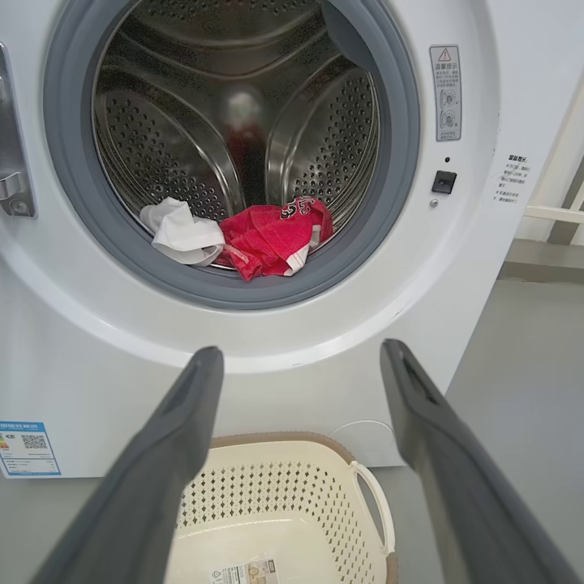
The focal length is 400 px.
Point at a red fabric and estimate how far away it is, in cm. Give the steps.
Location: (268, 232)
Edge pixels: (224, 249), (331, 227)
Size in pixels = √((331 − 224)² + (249 − 227)²) = 109 px
True size ≈ 12.7 cm
Depth = focal length × true size / size in pixels = 400 × 12.7 / 109 = 46.6 cm
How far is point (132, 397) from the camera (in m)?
0.437
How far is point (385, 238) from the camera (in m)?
0.411
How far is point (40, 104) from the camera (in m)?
0.301
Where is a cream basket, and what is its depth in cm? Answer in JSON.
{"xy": [271, 505], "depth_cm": 50.4}
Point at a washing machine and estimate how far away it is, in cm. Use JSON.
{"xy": [23, 116], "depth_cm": 30.1}
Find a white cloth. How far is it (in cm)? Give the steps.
Location: (188, 236)
Edge pixels: (143, 208), (217, 256)
Size in pixels = √((217 − 143)² + (256 − 208)²) = 88 px
True size ≈ 9.6 cm
Depth = focal length × true size / size in pixels = 400 × 9.6 / 88 = 43.6 cm
